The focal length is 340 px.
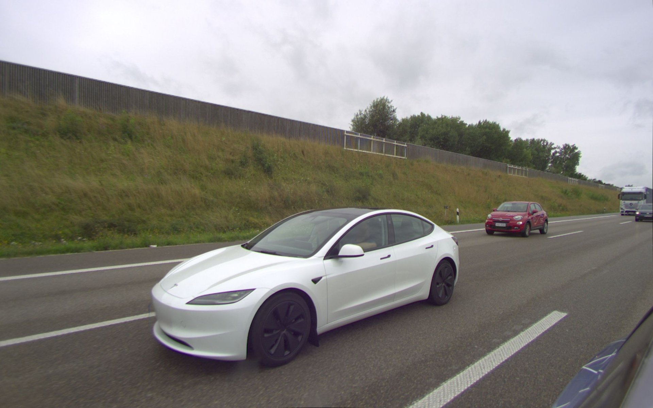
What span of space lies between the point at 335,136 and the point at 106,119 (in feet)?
64.9

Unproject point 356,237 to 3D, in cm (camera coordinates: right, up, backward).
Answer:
(52, -53, -498)

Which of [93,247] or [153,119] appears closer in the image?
[93,247]

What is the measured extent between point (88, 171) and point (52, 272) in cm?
1087

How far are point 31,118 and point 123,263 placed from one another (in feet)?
45.2

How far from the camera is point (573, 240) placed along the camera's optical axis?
13463mm

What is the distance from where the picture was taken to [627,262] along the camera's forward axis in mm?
8440

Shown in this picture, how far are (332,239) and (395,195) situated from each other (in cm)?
2412

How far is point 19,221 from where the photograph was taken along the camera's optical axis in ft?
39.2

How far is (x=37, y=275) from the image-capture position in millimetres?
6527

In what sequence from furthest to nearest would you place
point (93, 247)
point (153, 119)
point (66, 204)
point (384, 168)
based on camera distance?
1. point (384, 168)
2. point (153, 119)
3. point (66, 204)
4. point (93, 247)

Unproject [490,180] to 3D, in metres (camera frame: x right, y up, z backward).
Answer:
(23.30, 2.68, -46.63)

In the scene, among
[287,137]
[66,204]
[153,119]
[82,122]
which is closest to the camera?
[66,204]

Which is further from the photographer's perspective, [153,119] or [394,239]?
[153,119]

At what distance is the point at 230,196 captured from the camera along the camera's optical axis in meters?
18.4

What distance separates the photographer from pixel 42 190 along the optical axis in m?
13.2

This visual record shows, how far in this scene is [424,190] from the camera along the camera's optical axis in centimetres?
3249

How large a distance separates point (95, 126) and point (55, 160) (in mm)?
3720

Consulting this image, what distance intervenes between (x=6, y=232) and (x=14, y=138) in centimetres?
647

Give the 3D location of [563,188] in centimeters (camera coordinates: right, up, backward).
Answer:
(5047, 227, -7066)

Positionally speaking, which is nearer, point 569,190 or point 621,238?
point 621,238

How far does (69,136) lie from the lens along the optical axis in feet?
55.5

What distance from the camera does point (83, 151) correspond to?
16495 millimetres
